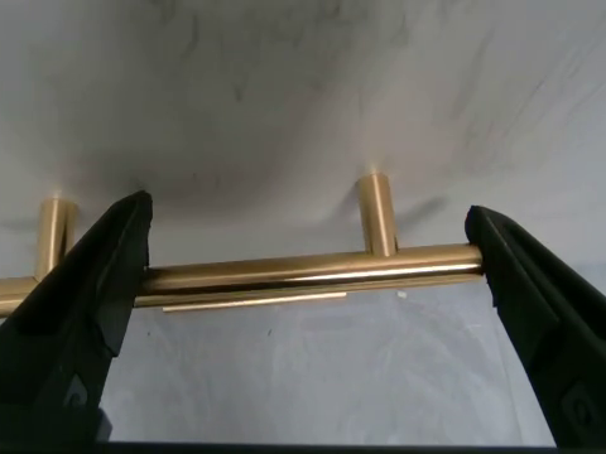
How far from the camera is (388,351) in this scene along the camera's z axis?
1.696 ft

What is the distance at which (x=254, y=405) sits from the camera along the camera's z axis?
0.487 m

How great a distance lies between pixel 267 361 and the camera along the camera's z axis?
503 millimetres

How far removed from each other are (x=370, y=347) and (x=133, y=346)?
29.2cm

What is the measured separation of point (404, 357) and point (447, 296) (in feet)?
0.317

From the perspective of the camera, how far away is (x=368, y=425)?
489mm

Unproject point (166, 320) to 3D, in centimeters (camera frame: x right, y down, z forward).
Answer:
(-17.1, 11.7, 50.6)

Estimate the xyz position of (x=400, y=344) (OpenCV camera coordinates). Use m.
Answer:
(0.122, 0.147, 0.520)

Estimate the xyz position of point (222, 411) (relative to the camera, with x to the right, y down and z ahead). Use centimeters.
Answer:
(-9.5, 21.9, 48.2)

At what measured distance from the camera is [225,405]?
48.4 centimetres

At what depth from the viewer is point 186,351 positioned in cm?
49.8

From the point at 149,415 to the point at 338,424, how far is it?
22.3 centimetres

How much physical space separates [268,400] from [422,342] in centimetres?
20.3

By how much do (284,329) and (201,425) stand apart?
0.147 meters

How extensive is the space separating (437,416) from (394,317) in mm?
125

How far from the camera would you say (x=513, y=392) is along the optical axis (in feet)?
1.687

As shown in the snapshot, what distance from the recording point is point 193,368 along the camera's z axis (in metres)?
0.493

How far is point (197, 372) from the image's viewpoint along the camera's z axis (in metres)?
0.492
